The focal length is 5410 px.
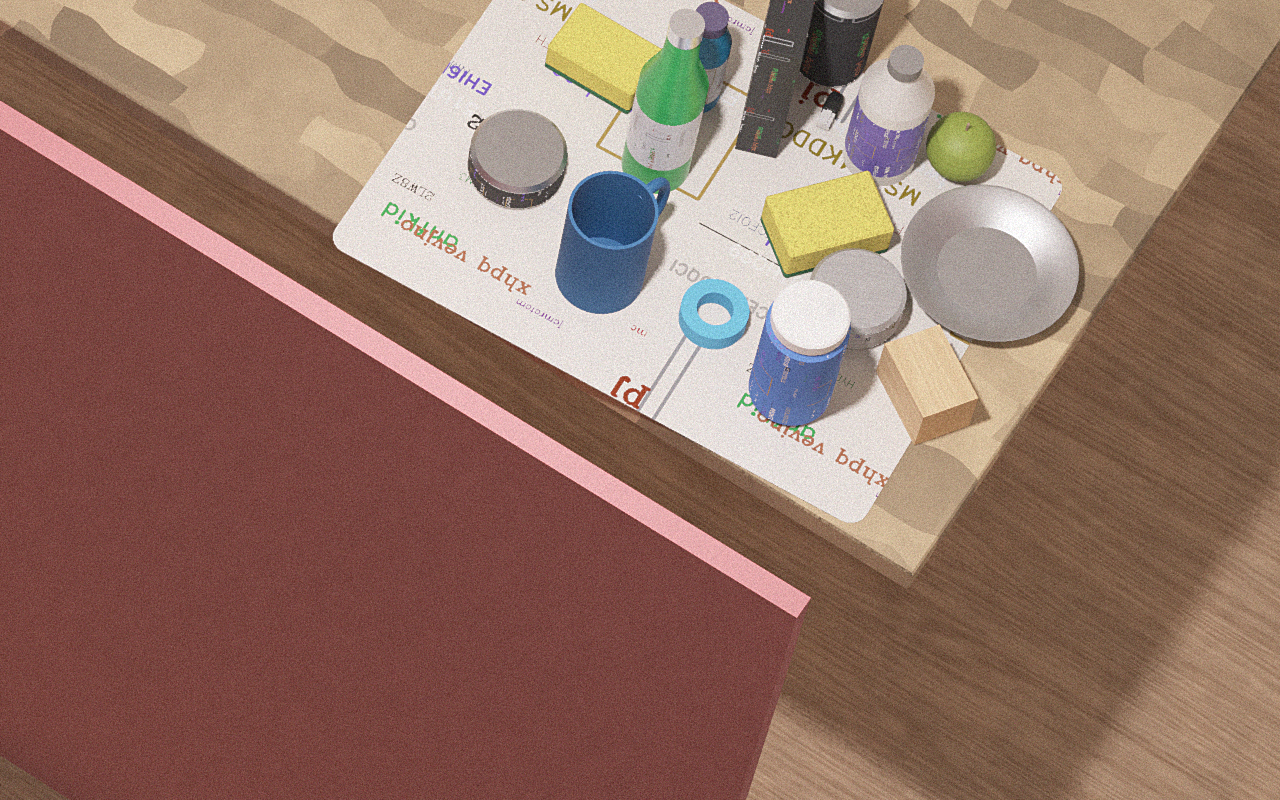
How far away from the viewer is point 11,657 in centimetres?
486.9

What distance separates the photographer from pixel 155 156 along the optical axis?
539.3 cm

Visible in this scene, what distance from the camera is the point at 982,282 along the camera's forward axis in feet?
15.431

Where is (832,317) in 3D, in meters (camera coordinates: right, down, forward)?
(0.161, -0.069, 4.514)

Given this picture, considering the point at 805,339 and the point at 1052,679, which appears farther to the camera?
the point at 1052,679

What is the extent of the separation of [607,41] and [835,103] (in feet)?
0.685

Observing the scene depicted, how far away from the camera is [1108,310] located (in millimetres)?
5434

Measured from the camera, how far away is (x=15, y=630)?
4816 mm

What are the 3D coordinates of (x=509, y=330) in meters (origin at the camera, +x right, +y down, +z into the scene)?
(-0.112, -0.060, 4.632)

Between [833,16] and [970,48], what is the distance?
0.622 ft

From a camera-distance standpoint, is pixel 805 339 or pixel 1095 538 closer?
pixel 805 339

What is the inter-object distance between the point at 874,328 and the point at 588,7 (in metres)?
0.394

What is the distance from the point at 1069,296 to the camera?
4.689m

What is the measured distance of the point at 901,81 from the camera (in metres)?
4.622

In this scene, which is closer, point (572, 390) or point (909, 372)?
point (909, 372)

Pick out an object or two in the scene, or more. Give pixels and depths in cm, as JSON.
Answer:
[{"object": "block", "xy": [926, 384], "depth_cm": 459.6}, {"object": "bottle", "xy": [889, 117], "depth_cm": 464.5}]

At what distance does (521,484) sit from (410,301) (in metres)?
1.318

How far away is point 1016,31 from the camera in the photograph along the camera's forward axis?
4.836 meters
